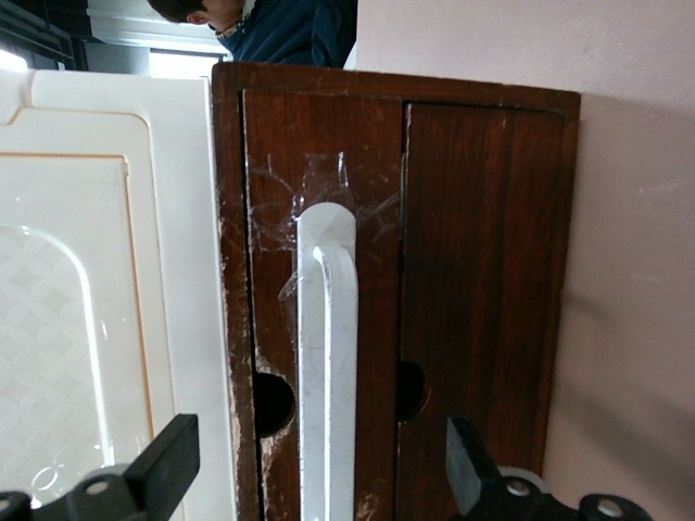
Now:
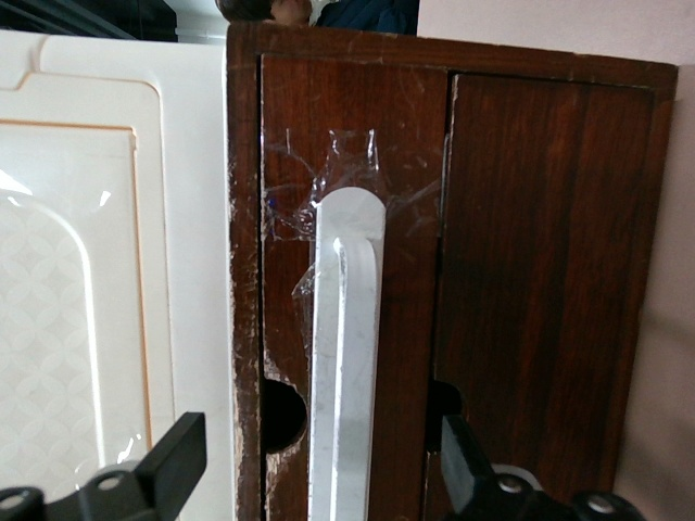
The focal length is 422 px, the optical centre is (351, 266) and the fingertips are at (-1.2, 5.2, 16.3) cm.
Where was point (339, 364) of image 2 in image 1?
[327, 354]
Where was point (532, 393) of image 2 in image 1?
[481, 365]
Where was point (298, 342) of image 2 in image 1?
[285, 338]
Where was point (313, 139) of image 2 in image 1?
[291, 162]
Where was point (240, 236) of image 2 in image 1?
[230, 249]
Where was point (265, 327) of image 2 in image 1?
[256, 327]
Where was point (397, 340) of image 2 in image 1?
[370, 330]
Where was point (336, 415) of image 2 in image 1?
[326, 396]
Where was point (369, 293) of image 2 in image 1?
[350, 293]
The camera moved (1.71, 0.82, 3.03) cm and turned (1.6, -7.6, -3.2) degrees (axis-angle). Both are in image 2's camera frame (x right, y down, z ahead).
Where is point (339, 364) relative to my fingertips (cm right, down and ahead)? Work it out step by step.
Same point in image 1: (327, 354)
Lens distortion: small
Without the rotation = (327, 354) rotated by (-1.6, 7.6, 3.2) degrees = (378, 367)
Parallax in x = 378 − 339 = 39 px
Pixels from centre = 378 − 351 = 27 px
Depth = (focal length × move right − pixels from centre × move ahead) / parallax = (422 × 1.71 − 27 × 3.03) / 39 = (721.62 − 81.81) / 39 = 639.81 / 39 = 16.4 cm
Right of the camera = (x − centre x) × depth / focal length = (339 − 351) × 16.4 / 422 = -0.5 cm
Down from the camera = (y − centre y) × depth / focal length = (364 − 266) × 16.4 / 422 = 3.8 cm
Offset = (right, down, depth) − fingertips = (-0.5, 3.8, 16.4) − (-1.2, 5.2, 16.3) = (0.7, -1.4, 0.1) cm
Is that point where the fingertips would close? maybe
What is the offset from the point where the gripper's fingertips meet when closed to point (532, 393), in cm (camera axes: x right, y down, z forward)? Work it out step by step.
Same point in image 1: (481, 365)
Lens distortion: small
Without the rotation = (481, 365) rotated by (-1.6, 7.6, 3.2) degrees = (540, 392)
Parallax in x = 540 − 532 = 8 px, too small to triangulate
Depth ≈ 22.1 cm
Right of the camera = (x − centre x) × depth / focal length = (532 − 351) × 22.1 / 422 = 9.5 cm
Down from the camera = (y − centre y) × depth / focal length = (393 − 266) × 22.1 / 422 = 6.7 cm
Offset = (right, down, depth) − fingertips = (9.5, 6.7, 22.1) − (-1.2, 5.2, 16.3) = (10.7, 1.5, 5.8) cm
Is that point where the fingertips would close? no
